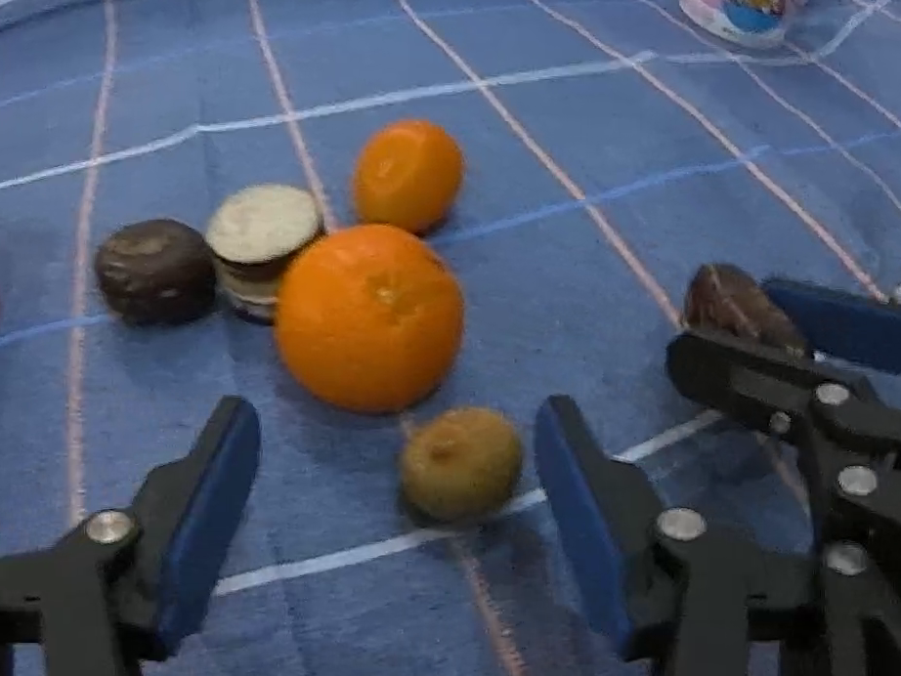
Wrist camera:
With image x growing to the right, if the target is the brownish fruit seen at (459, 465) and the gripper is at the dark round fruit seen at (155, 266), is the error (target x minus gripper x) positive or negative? Positive
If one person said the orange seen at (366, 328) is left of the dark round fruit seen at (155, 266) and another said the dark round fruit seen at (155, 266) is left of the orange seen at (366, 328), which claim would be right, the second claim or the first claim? The second claim
